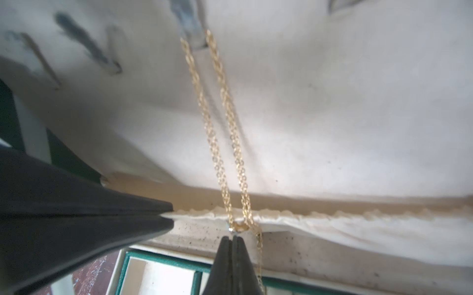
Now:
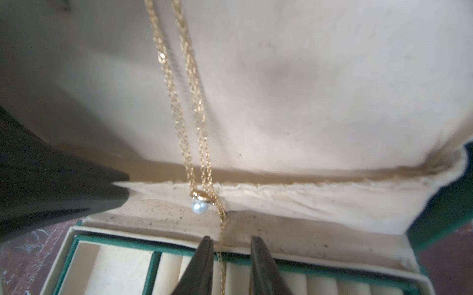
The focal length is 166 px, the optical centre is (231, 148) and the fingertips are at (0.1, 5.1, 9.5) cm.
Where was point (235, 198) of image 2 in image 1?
[274, 225]
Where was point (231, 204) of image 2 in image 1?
[269, 228]
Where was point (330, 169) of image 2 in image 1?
[379, 195]
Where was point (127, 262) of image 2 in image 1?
[172, 278]
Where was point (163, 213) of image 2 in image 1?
[201, 232]
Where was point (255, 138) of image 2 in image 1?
[292, 166]
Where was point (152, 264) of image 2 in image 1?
[195, 283]
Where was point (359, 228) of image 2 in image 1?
[418, 260]
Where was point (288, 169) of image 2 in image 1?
[329, 194]
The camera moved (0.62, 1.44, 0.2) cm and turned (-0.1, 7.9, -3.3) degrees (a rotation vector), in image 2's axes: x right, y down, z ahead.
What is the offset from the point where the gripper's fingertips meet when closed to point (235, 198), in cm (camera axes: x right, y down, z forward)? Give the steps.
Match in image 1: (274, 225)
Lens distortion: small, but non-square pixels can throw off triangulation
Depth by eye ≈ 9.4 cm
Right of the camera ≈ 0.3 cm
Down from the camera ≈ 2.6 cm
Offset = (right, down, depth) − fingertips = (0.3, 2.6, 9.4) − (0.1, 5.1, 9.5) = (0.2, -2.5, -0.1) cm
Would closing now pinch that exact spot? no
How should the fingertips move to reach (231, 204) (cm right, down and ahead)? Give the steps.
Match in image 1: (269, 228)
Lens distortion: small
Corrected for the turn = (269, 228) rotated by (0.1, -7.9, 3.3) degrees = (241, 227)
Shift in y = 227 − 204 = 23 px
Pixels from centre = 227 − 148 = 79 px
Depth = (focal length × move down − pixels from centre × move ahead) ÷ shift = (166 × 1.44 − 79 × 0.2) ÷ 23 = (239.04 − 15.8) ÷ 23 = 223.24 ÷ 23 = 9.7 cm
Right of the camera ≈ 0.0 cm
Down from the camera ≈ 3.0 cm
Offset = (right, down, depth) − fingertips = (0.0, 3.0, 9.7) − (0.1, 5.1, 9.5) = (-0.1, -2.1, 0.2) cm
Would closing now pinch that exact spot? maybe
